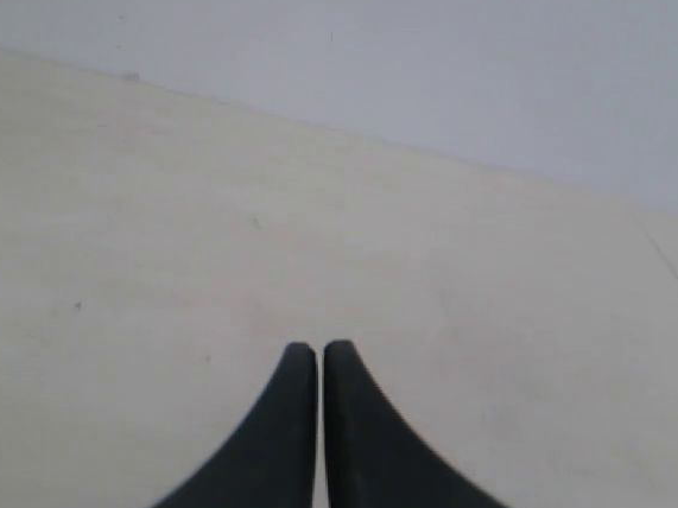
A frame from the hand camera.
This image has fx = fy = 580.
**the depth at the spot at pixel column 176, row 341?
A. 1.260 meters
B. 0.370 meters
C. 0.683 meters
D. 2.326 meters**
B

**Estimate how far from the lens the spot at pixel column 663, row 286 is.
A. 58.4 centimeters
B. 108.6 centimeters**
A

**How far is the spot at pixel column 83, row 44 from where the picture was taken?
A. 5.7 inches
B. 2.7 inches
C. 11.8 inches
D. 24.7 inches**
D

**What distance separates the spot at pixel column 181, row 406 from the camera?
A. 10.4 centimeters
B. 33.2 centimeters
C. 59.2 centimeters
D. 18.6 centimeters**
B

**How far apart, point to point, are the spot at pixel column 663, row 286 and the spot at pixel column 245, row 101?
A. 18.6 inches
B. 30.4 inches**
A

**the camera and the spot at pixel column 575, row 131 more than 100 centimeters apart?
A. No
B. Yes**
A

